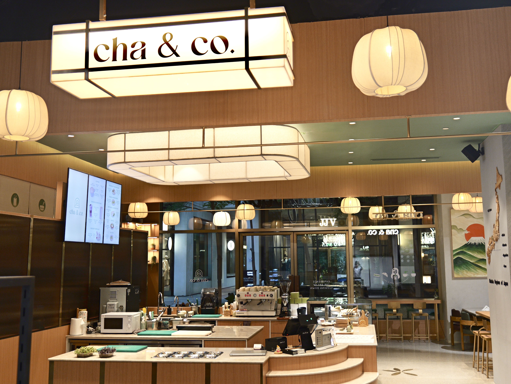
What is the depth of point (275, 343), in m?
5.409
